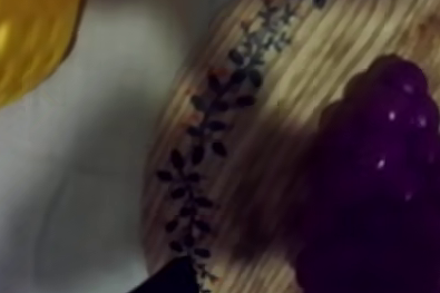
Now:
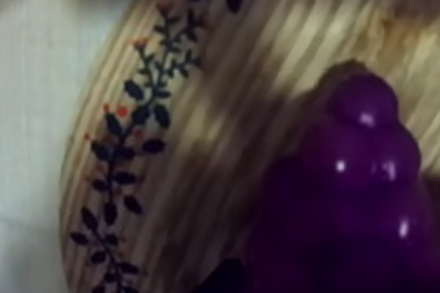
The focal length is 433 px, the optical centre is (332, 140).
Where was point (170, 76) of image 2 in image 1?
[267, 49]
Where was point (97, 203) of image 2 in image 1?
[187, 146]
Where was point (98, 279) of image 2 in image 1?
[174, 213]
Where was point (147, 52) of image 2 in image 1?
[250, 30]
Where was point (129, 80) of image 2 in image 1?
[233, 49]
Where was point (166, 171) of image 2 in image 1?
[252, 121]
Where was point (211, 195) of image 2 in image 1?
[285, 142]
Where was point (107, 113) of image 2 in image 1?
[210, 73]
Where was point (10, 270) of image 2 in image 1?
[72, 214]
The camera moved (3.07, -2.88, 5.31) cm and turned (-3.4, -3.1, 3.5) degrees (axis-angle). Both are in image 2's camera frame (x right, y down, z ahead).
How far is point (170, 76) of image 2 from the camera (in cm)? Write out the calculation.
Match in image 1: (267, 49)
Lens distortion: too large to triangulate
Depth ~ 13.2 cm
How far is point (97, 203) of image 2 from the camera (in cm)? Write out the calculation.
Match in image 1: (187, 146)
Lens distortion: too large to triangulate
Depth ~ 14.2 cm
